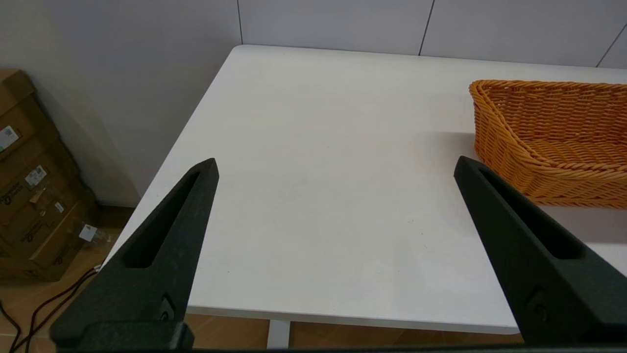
> Need depth of point (120, 111) from the camera. Tell me briefly.
About 84.6 cm.
> What's the distance between point (281, 138) and point (275, 92)? Answer in a sentence.
I get 14.1 cm.
> Camera distance of point (397, 242)? Answer in a sentence.
Point (397, 242) sits about 34.4 cm away.
> distance camera point (389, 42)
Tell me briefly.
About 71.7 cm from the camera.
> Work out how far point (562, 41) is from the camera's viewpoint. Tell me briefly.
Somewhere near 71.6 cm.
> From the camera's point of view, is point (226, 20) more than 53 cm away? Answer yes or no.
yes
